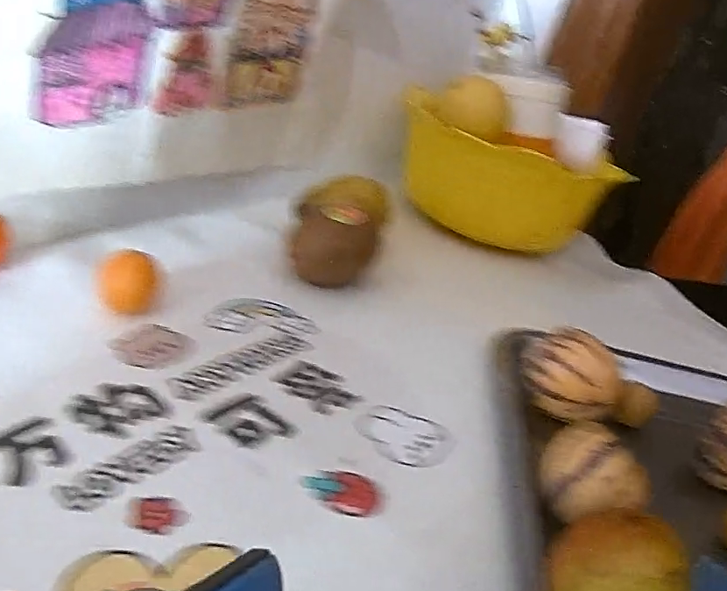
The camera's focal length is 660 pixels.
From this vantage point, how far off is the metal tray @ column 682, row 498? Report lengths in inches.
around 11.5 inches
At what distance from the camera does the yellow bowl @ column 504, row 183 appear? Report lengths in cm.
around 49.7 centimeters
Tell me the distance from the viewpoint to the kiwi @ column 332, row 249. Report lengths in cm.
around 39.4 centimeters
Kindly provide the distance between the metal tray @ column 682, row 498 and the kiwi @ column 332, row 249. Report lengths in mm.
around 245 millimeters
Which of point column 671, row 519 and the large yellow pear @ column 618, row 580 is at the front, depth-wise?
the large yellow pear @ column 618, row 580
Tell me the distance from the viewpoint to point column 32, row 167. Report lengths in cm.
around 33.5 centimeters
